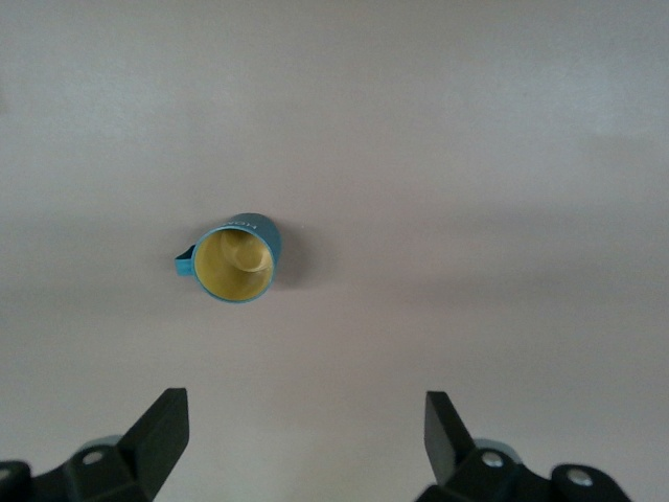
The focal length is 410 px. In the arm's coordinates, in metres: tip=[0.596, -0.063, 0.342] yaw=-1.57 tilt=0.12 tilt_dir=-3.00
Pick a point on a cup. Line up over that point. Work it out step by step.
Cup: pixel (233, 260)
Spot straight below the gripper: (320, 236)
Gap right in the image ≈ -0.107 m
Gap up in the image ≈ -0.029 m
Image right, in the arm's axes = (cos(yaw), sin(yaw)) = (cos(-1.57), sin(-1.57)) = (0.001, -1.000)
Image up, in the arm's axes = (-sin(yaw), cos(yaw)) = (1.000, 0.001)
Move = gap right * image right + gap up * image up = -0.107 * (0.001, -1.000) + (-0.029) * (1.000, 0.001) = (-0.029, 0.107) m
New position = tip + move = (0.596, -0.063) + (-0.029, 0.107) = (0.567, 0.044) m
Length of the move = sqrt((-0.029)^2 + 0.107^2) = 0.111 m
Lined up before moving (within 0.02 m)? 0.111 >= 0.02, so no
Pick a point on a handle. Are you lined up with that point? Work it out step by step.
Handle: pixel (184, 260)
Spot straight below the gripper: (320, 236)
Gap right in the image ≈ -0.139 m
Gap up in the image ≈ -0.008 m
Image right, in the arm's axes = (cos(yaw), sin(yaw)) = (cos(-1.57), sin(-1.57)) = (0.001, -1.000)
Image up, in the arm's axes = (-sin(yaw), cos(yaw)) = (1.000, 0.001)
Move = gap right * image right + gap up * image up = -0.139 * (0.001, -1.000) + (-0.008) * (1.000, 0.001) = (-0.008, 0.139) m
New position = tip + move = (0.596, -0.063) + (-0.008, 0.139) = (0.588, 0.076) m
Length of the move = sqrt((-0.008)^2 + 0.139^2) = 0.139 m
Lined up (within 0.02 m)? 0.139 >= 0.02, so no
